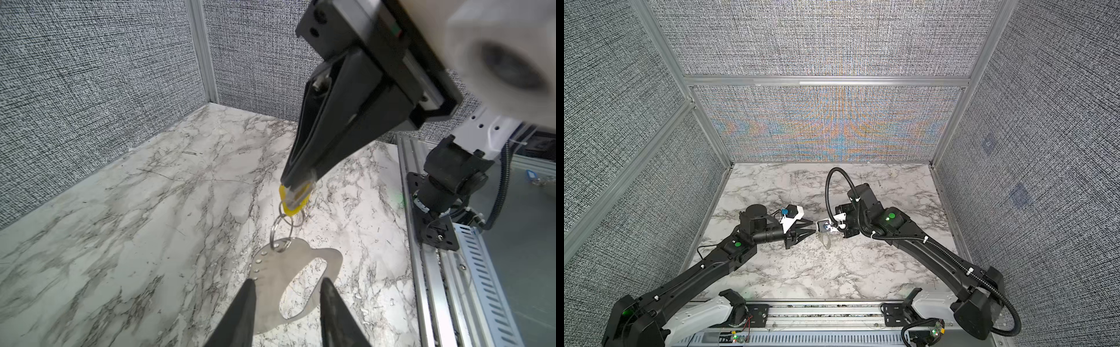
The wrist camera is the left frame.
The planar move that aligns the end effector with the yellow-tagged key seen at (292,208) is 0.5 cm right and 2.2 cm up.
